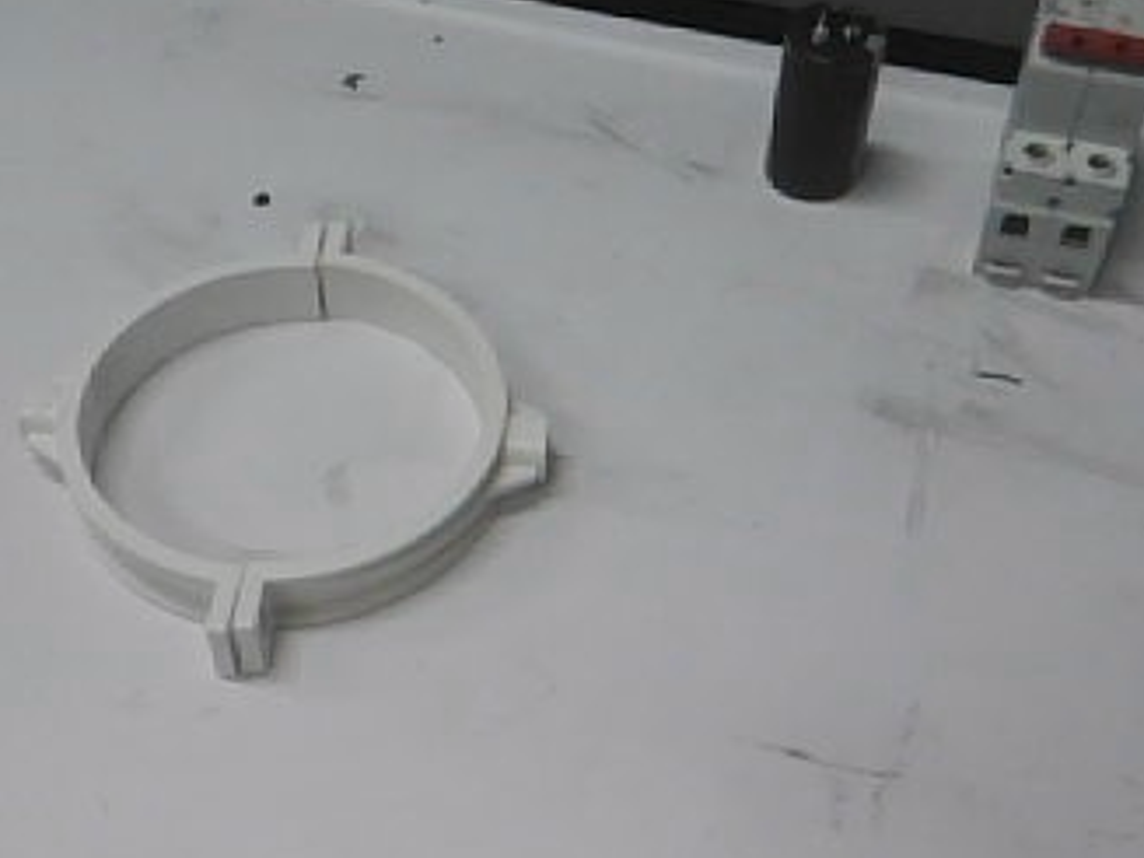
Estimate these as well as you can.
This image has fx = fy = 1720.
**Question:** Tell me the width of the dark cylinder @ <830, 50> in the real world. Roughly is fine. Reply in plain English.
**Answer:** A grasp on the dark cylinder @ <830, 50> requires a jaw opening of about 3 centimetres.

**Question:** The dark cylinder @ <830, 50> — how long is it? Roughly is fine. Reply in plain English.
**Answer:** The longest measurement of the dark cylinder @ <830, 50> is around 6 centimetres.

